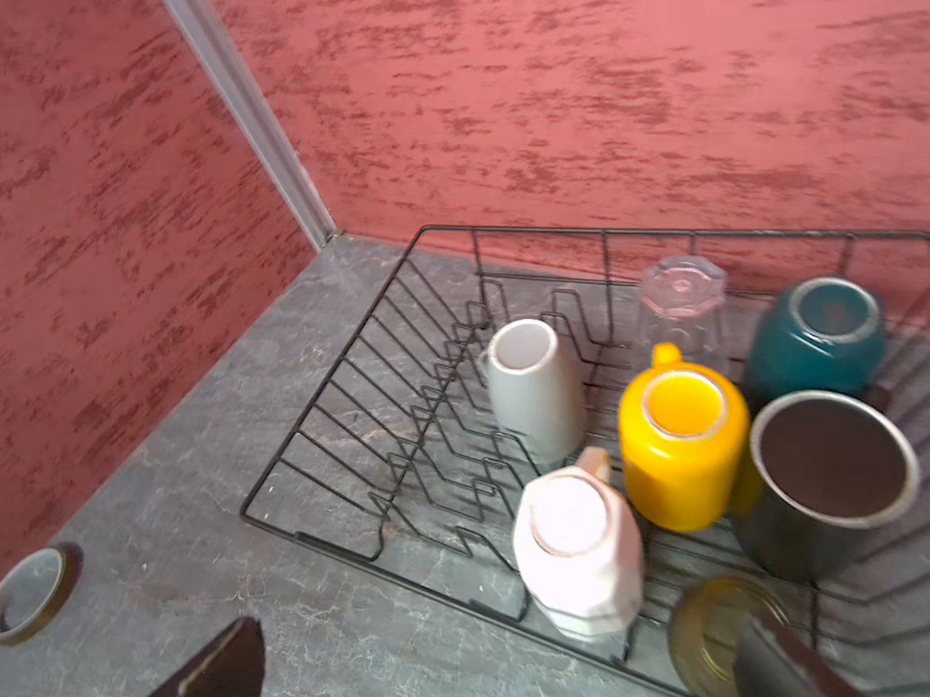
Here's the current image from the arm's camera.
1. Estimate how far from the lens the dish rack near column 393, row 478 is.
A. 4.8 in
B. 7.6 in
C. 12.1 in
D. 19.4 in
D. 19.4 in
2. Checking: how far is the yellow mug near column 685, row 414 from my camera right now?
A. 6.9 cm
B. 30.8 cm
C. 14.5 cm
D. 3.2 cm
B. 30.8 cm
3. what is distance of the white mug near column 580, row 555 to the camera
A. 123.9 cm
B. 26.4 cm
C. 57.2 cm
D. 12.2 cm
B. 26.4 cm
